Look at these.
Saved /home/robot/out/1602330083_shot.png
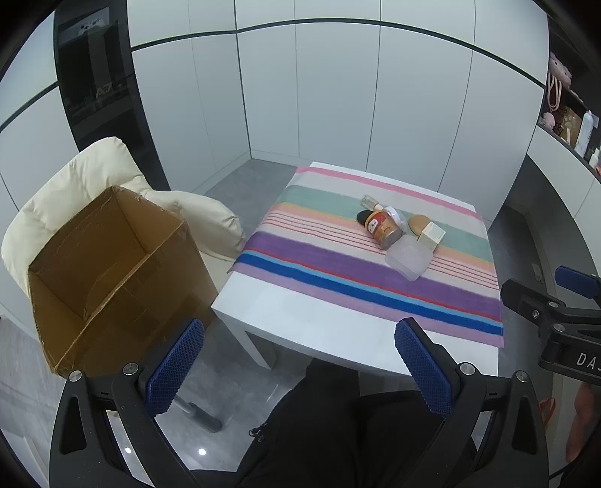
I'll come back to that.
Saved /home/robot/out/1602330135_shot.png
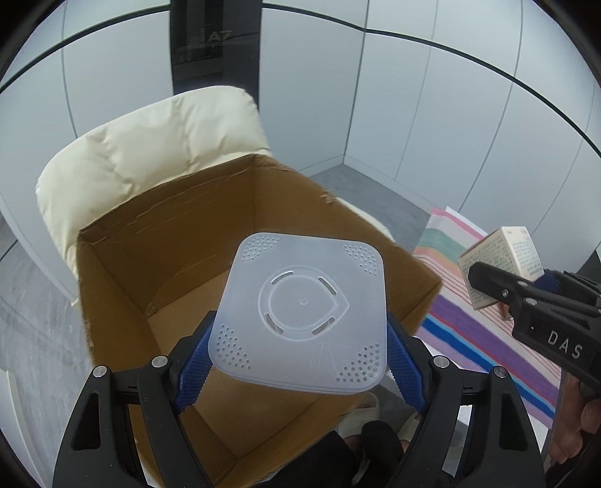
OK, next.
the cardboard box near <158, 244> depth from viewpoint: 0.290 meters
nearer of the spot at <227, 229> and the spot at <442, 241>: the spot at <227, 229>
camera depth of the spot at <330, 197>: 0.251 meters
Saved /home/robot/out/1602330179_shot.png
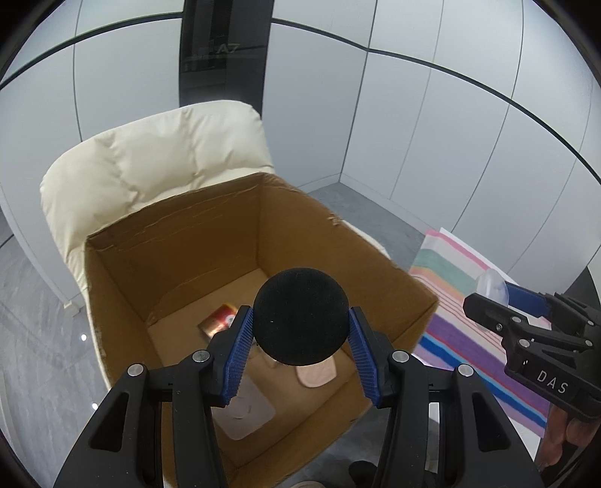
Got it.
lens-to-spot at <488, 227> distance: 0.994 meters
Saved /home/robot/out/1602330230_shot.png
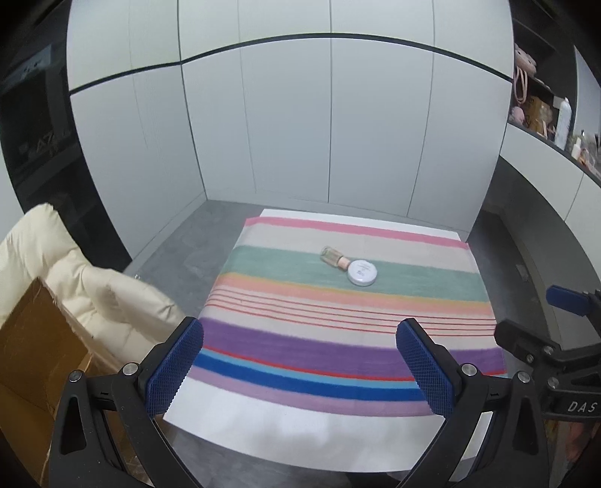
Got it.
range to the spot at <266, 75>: 0.902 meters
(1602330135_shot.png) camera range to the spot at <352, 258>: 0.115 meters
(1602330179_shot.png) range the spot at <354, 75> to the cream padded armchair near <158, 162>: 1.297 meters
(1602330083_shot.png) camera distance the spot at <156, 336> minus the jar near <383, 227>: -0.159 meters
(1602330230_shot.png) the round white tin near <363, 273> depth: 0.419 meters
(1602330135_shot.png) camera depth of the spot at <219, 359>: 0.088 meters
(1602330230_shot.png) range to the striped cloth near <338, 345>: 0.333 meters
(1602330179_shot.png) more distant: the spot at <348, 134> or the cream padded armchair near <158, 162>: the spot at <348, 134>
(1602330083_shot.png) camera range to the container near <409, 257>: 0.412 meters
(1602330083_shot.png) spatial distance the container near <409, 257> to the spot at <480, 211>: 1.166 meters
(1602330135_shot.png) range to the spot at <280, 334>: 0.095 meters
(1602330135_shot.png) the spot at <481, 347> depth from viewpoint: 0.305 meters
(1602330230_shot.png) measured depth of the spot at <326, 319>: 0.369 meters
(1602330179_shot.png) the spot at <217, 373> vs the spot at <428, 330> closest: the spot at <217, 373>
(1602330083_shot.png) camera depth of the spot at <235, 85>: 1.194 meters
